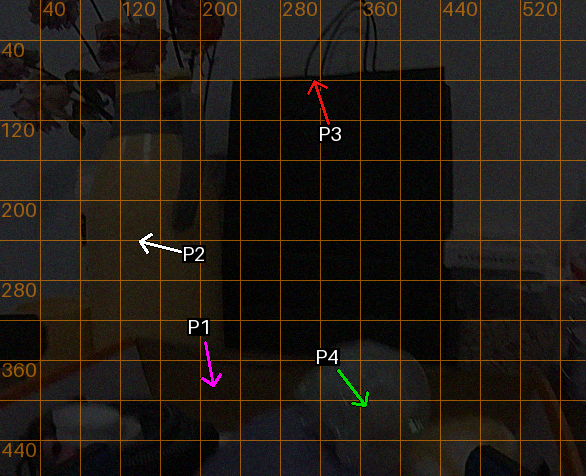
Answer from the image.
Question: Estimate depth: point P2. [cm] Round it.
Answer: Roughly 49cm from the viewpoint.

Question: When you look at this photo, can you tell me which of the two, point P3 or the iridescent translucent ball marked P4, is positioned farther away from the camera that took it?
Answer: Point P3 is further away.

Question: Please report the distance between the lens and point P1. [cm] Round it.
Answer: Close to 41cm.

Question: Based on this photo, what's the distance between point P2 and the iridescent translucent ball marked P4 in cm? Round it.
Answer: Around 31cm.

